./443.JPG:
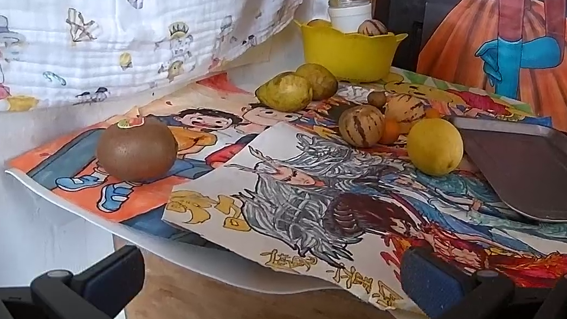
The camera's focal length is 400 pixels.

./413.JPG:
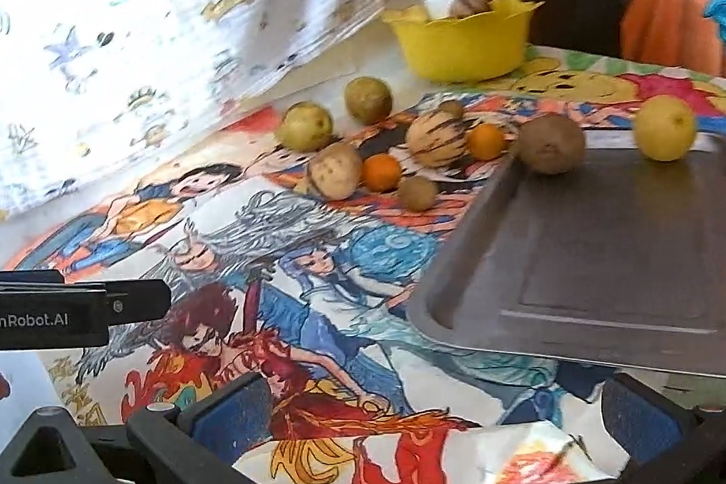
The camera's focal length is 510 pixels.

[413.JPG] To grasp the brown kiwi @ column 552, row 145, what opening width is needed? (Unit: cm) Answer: Something like 5.5 centimeters.
